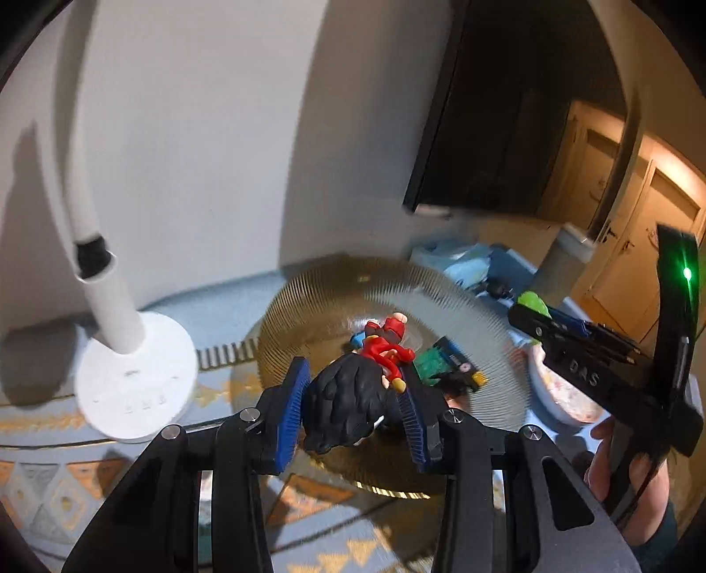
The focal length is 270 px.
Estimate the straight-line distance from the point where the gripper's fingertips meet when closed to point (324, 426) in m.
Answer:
0.033

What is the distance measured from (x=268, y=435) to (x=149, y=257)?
0.279m

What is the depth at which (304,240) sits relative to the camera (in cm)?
34.2

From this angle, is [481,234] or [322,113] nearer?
[322,113]

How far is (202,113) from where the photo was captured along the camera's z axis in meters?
0.182

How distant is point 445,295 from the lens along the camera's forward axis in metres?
0.332

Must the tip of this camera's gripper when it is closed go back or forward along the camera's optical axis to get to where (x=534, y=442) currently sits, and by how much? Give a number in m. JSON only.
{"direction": "back", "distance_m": 0.074}

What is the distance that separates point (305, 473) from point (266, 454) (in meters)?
0.171

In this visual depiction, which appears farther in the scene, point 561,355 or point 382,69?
point 382,69

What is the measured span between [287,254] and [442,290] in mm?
206

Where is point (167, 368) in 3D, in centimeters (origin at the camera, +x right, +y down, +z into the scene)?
(-17.9, 7.3, 21.6)

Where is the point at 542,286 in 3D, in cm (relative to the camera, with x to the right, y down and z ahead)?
(30.2, -1.2, 34.9)

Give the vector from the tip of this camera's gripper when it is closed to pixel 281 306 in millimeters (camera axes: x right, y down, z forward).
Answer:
(-64, -24, 119)

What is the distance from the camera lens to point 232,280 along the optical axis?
1.066ft

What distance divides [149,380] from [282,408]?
0.212 metres

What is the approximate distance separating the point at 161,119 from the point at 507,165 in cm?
38.4

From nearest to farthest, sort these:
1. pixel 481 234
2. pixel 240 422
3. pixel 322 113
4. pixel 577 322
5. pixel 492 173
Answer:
pixel 240 422 → pixel 577 322 → pixel 322 113 → pixel 492 173 → pixel 481 234

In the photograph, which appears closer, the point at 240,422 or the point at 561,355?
the point at 240,422

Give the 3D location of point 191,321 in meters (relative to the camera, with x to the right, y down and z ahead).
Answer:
(-0.189, 0.032, 0.283)

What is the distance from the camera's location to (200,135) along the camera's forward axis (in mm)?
195

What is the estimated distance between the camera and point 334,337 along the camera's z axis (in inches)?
12.09

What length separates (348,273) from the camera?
1.027 feet

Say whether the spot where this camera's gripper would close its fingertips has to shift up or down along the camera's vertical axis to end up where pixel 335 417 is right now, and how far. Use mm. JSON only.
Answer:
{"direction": "down", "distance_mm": 20}

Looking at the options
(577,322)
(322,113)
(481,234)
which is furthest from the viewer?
(481,234)

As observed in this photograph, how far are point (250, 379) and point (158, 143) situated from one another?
0.827 feet

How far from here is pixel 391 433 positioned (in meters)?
0.227

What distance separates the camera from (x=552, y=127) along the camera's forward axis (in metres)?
0.261
